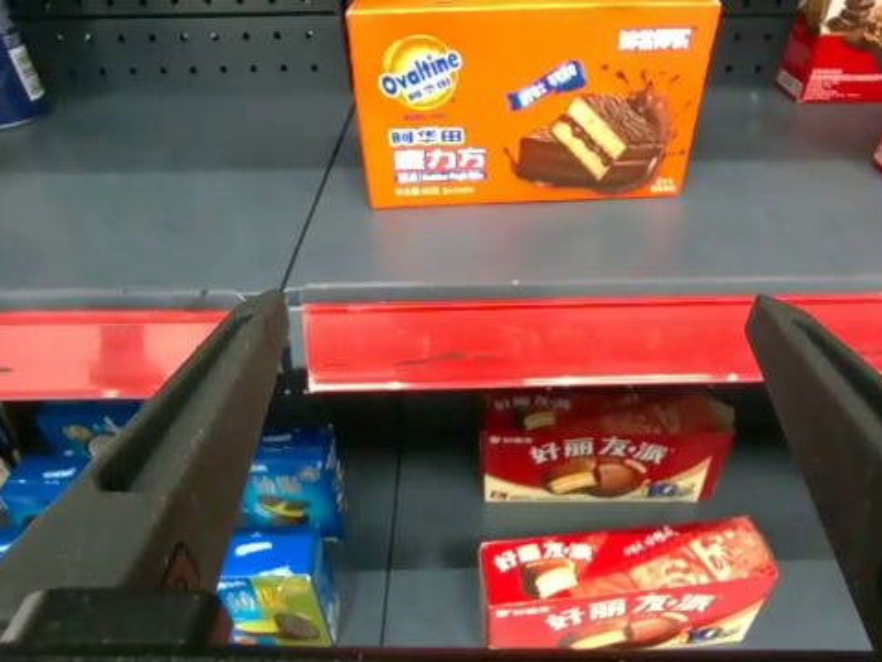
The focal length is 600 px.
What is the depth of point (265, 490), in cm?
60.8
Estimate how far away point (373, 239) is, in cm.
31.7
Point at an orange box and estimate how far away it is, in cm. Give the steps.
Pixel: (528, 100)
Edge pixels: (357, 103), (699, 103)
Apparent span = 699 − 357 = 342 px
Actual span ≈ 18.7 cm
Depth = focal length × actual span / apparent span = 600 × 18.7 / 342 = 32.8 cm
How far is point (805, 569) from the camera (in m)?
0.627
